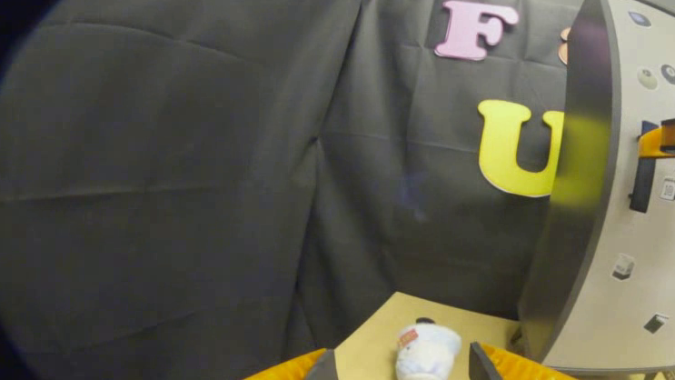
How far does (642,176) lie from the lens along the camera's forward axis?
0.223 meters

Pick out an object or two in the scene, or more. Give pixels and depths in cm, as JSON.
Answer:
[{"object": "bottle", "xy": [427, 356], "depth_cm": 44.3}]

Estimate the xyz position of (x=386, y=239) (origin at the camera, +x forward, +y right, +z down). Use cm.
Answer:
(94.0, 16.0, 18.7)

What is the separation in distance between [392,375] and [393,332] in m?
0.188

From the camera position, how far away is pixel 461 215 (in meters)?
0.820

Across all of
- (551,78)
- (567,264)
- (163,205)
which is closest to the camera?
(567,264)

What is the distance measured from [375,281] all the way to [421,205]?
0.342 meters

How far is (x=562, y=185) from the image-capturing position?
48.9cm

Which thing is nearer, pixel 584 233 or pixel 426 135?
pixel 584 233

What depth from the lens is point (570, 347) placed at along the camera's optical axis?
0.981 feet

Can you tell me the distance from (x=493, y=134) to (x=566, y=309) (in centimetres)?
63.6

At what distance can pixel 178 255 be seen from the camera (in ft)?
2.078

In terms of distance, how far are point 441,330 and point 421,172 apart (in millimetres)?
552

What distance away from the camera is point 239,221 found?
77.3cm

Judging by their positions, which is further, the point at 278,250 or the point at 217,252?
the point at 278,250

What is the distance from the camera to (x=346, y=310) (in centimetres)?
98.7

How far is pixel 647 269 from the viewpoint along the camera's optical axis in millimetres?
231

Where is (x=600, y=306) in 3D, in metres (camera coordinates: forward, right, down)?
(0.276, 0.397, 0.208)
